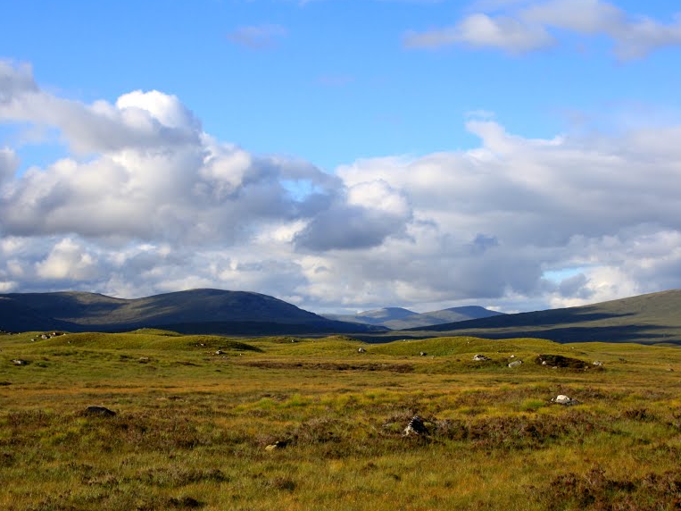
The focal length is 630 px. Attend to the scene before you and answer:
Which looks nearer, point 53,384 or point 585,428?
point 585,428

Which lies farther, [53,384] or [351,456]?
[53,384]

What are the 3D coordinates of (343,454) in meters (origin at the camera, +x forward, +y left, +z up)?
(22.46, -0.10, -7.19)

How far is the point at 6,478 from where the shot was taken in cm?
1918

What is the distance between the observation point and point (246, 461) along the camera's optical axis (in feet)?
70.4

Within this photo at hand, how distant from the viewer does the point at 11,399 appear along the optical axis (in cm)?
4238

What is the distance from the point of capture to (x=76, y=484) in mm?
18435

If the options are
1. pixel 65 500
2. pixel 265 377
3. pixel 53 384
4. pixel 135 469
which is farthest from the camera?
pixel 265 377

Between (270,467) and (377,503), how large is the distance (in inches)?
215

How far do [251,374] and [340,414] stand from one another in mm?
44771

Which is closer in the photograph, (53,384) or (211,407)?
(211,407)

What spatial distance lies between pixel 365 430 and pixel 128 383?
4014cm

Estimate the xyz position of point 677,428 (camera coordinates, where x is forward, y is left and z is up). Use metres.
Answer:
(24.87, -13.65, -7.01)

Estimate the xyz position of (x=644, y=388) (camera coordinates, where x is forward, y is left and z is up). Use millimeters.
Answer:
(51899, -25625, -11195)

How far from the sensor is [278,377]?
70.2 m

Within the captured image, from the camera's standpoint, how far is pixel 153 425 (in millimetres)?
27885

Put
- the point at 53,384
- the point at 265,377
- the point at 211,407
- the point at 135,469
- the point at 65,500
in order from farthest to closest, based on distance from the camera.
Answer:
the point at 265,377 > the point at 53,384 > the point at 211,407 > the point at 135,469 > the point at 65,500

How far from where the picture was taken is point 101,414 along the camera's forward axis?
29.1 meters

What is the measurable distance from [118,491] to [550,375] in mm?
63485

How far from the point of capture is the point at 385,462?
20.9 m

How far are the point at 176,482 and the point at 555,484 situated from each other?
1094cm

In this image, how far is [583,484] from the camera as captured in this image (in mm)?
16531

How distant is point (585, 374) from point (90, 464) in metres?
68.4
